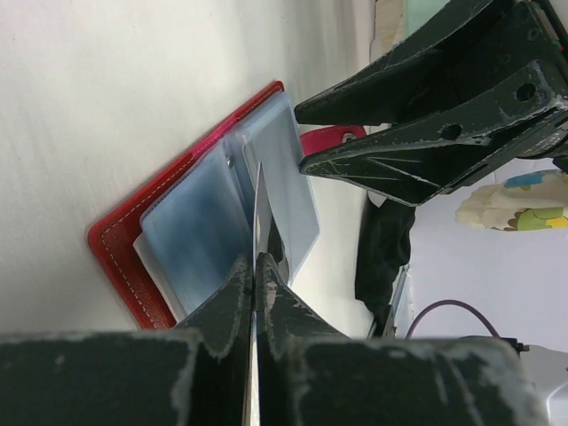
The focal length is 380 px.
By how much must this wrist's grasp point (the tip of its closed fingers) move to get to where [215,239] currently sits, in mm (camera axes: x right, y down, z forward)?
(-18, -8, 14)

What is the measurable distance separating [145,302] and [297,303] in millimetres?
66

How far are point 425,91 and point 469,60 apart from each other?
0.095ft

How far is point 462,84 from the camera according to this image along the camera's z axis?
21.4 cm

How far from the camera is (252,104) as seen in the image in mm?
205

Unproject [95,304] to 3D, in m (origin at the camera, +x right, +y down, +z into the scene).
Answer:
(-0.060, 0.029, 0.117)

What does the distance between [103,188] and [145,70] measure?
0.157 feet

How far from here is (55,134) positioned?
10.5cm

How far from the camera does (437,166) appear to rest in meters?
0.222

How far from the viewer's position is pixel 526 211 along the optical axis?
0.308m

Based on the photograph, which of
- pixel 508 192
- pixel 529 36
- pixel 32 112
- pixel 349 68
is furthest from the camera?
pixel 349 68

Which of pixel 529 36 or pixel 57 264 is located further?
pixel 529 36

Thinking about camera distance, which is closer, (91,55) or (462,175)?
(91,55)

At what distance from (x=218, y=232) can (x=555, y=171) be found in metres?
0.294

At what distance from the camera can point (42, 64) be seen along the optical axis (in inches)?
4.01

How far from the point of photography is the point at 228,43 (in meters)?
0.186

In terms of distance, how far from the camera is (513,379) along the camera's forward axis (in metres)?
0.032

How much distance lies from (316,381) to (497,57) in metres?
0.213

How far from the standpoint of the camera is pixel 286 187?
0.688ft

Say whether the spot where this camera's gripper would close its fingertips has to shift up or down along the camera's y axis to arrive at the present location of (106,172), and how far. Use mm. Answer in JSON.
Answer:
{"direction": "up", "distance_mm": 32}

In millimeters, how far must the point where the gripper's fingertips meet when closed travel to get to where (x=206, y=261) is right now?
22

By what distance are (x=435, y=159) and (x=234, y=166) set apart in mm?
115

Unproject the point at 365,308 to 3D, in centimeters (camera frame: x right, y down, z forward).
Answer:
(8.9, 10.6, 43.1)

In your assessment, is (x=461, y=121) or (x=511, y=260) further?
(x=511, y=260)

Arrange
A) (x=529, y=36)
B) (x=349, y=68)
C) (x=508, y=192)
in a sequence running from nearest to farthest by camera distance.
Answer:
(x=529, y=36) < (x=508, y=192) < (x=349, y=68)

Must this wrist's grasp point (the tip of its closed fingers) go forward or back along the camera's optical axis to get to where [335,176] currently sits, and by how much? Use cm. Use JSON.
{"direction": "forward", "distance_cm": 8.1}

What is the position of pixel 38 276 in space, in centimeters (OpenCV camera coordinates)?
(-6.8, 1.8, 10.1)
